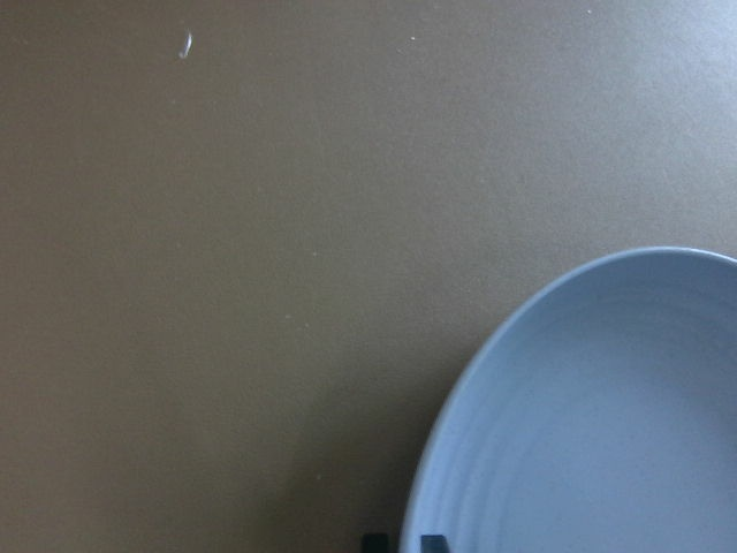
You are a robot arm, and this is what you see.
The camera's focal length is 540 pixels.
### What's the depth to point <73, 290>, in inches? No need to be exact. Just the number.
6

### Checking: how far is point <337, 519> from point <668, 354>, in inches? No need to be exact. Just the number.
5

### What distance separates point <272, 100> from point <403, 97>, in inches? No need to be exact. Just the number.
2

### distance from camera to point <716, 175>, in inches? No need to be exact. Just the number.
10

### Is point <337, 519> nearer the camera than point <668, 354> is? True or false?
True.

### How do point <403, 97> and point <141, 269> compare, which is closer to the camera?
point <141, 269>

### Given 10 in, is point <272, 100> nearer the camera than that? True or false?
True.

